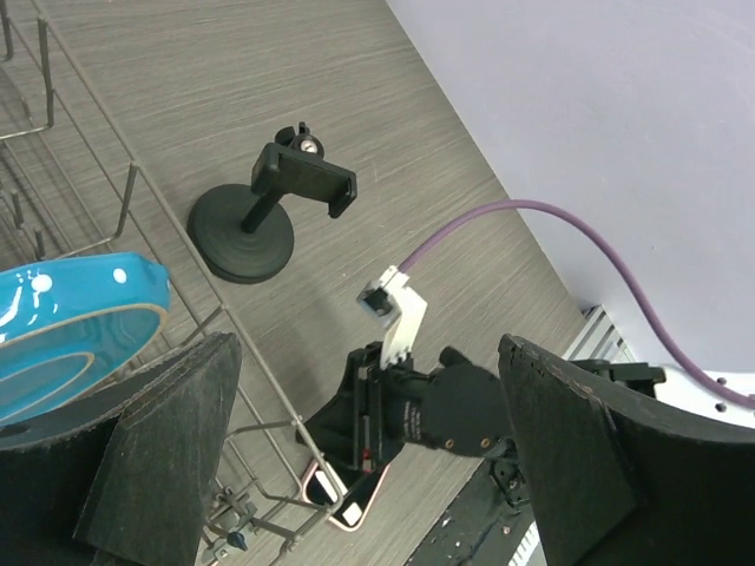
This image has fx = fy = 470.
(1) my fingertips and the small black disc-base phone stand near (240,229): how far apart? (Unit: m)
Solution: About 0.365 m.
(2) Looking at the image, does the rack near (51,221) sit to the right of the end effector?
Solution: No.
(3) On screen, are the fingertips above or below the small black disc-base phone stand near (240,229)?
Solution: Below.
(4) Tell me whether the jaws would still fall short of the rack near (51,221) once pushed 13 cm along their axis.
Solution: Yes.
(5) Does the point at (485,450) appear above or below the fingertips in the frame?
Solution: Below.
